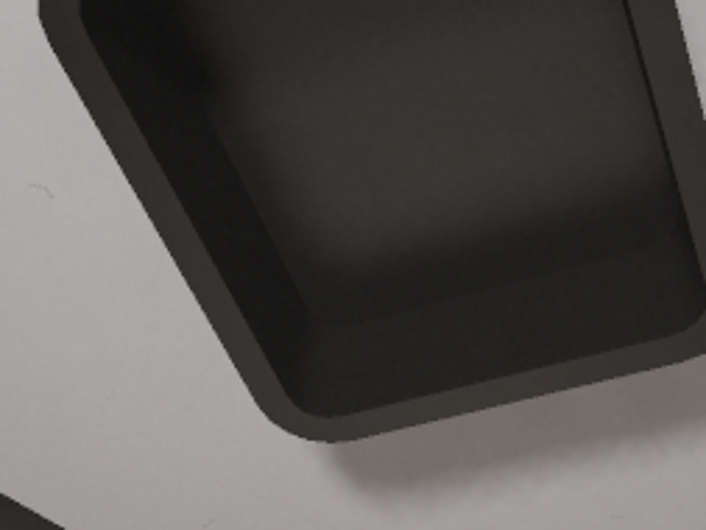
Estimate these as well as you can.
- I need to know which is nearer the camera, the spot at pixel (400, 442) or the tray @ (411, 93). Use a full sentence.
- Weighing the spot at pixel (400, 442) against the tray @ (411, 93) for camera distance, the nearer is the tray @ (411, 93).
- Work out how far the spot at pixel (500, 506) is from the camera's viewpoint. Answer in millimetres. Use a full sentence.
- The spot at pixel (500, 506) has a depth from the camera of 286 mm.
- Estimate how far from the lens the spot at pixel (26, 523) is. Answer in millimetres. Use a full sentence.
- From the look of it, the spot at pixel (26, 523) is 711 mm from the camera.
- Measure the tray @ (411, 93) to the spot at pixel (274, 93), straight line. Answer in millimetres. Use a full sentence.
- The estimated distance from the spot at pixel (274, 93) to the tray @ (411, 93) is 29 mm.
